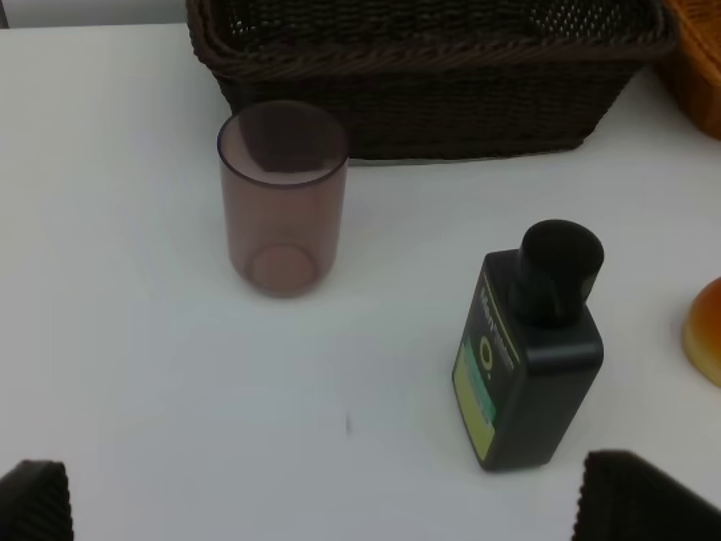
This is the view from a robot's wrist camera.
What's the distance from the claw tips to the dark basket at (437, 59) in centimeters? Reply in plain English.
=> Approximately 38.1 cm.
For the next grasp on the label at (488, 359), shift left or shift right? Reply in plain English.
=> Looks like right.
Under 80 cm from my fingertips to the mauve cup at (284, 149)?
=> Yes.
